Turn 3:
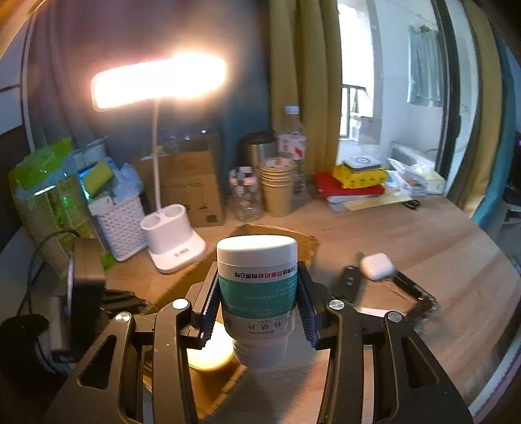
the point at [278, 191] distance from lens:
15.6 inches
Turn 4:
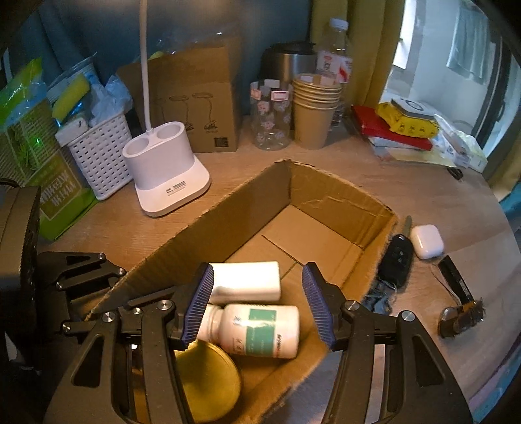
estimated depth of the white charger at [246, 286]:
5.3 inches
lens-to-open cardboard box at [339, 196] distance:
7.2 inches
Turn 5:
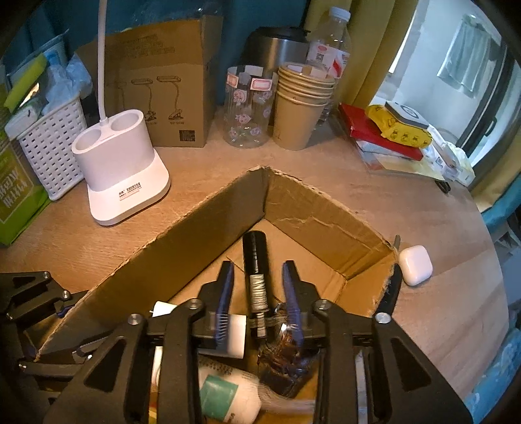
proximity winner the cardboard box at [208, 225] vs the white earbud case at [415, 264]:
the cardboard box
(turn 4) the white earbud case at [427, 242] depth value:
7.0 inches
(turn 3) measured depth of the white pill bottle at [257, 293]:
3.3 inches
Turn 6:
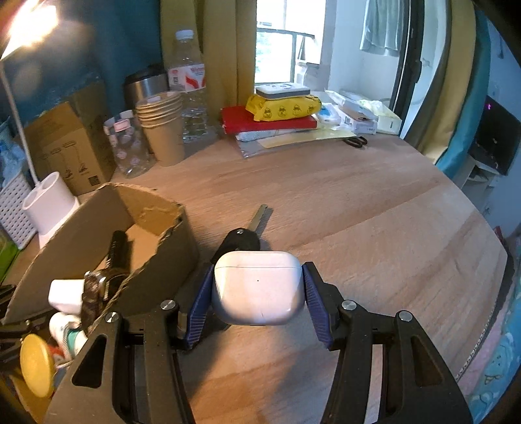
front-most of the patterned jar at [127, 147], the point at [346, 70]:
the patterned jar at [127, 147]
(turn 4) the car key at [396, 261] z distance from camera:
6.8 inches
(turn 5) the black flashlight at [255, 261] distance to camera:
5.9 inches
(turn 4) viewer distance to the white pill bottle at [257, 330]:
4.6 inches
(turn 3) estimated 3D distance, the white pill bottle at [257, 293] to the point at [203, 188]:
12.8 inches
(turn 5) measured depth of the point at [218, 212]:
5.5 inches
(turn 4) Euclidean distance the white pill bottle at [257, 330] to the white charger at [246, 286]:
1.3 inches
